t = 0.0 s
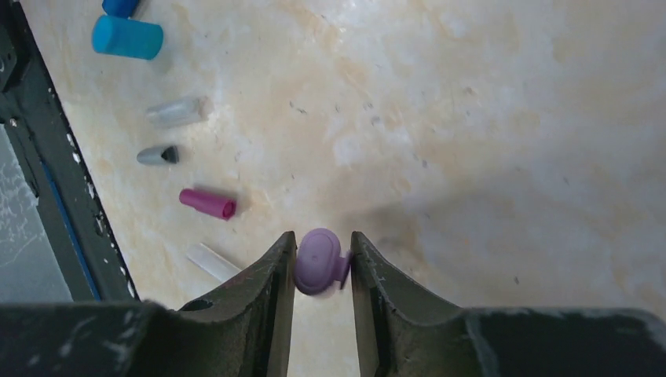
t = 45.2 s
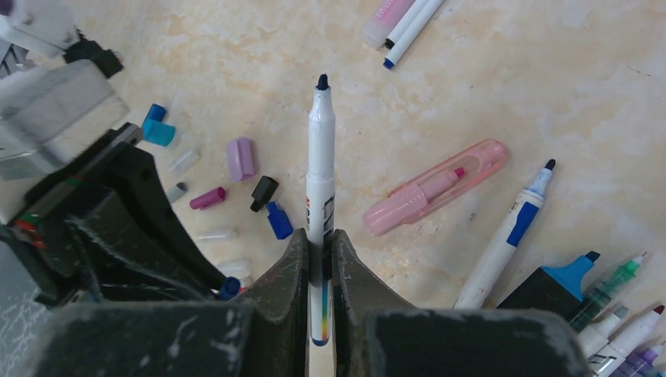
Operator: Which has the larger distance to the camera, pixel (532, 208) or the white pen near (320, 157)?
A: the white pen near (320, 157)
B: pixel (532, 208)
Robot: B
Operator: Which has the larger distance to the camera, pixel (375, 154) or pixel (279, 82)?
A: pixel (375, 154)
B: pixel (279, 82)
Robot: B
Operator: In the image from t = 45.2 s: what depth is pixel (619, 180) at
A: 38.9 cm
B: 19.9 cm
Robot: B
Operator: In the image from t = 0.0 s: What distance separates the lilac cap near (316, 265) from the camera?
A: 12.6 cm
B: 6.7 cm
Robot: A
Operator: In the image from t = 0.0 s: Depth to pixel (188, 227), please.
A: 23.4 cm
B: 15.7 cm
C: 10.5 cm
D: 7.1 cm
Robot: A
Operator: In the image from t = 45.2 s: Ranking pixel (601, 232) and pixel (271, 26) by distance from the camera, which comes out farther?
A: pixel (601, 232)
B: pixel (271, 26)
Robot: B
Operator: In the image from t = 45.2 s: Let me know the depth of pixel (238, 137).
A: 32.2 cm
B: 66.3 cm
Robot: A
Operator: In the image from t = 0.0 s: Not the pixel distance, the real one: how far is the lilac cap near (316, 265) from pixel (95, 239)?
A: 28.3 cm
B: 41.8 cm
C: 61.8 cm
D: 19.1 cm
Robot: A
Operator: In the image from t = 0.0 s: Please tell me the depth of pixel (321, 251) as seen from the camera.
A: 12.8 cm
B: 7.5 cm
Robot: A
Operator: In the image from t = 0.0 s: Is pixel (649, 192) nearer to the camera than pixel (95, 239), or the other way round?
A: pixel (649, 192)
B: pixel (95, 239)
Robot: A
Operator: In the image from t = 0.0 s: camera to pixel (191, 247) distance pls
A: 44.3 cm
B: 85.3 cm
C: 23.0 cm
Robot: C
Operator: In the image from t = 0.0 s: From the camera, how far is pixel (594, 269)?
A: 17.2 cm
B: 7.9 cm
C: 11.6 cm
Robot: C
